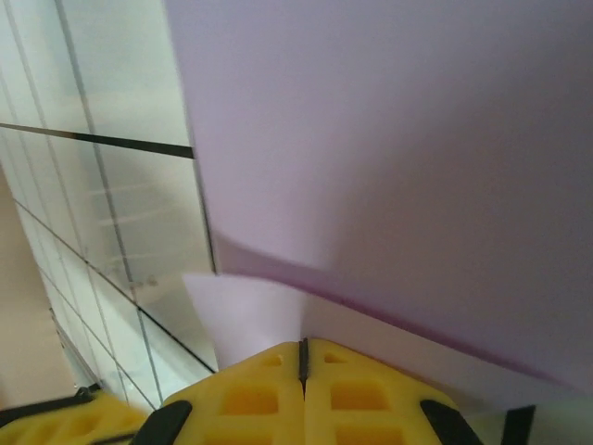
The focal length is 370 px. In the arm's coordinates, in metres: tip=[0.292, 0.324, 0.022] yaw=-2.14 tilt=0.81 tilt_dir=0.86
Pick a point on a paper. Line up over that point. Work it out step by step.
Paper: at (247, 314)
Spot straight below the gripper: (329, 344)
Error right in the image ~ -0.035 m
Error up in the image ~ -0.007 m, ignoring height (the point only appears above the landing spot because of the viewpoint)
Image right, in the arm's axes = (cos(yaw), sin(yaw)) = (cos(-2.14), sin(-2.14)) = (-0.539, -0.842)
Image up, in the arm's axes = (-sin(yaw), cos(yaw)) = (0.842, -0.539)
Move = error right * image right + error up * image up = -0.035 * (-0.539, -0.842) + (-0.007) * (0.842, -0.539) = (0.013, 0.033) m
Goal = tip + move = (0.292, 0.324) + (0.013, 0.033) = (0.305, 0.357) m
Length of the move = sqrt(0.013**2 + 0.033**2) = 0.035 m
Lined up before moving (within 0.02 m)? 0.035 >= 0.02, so no
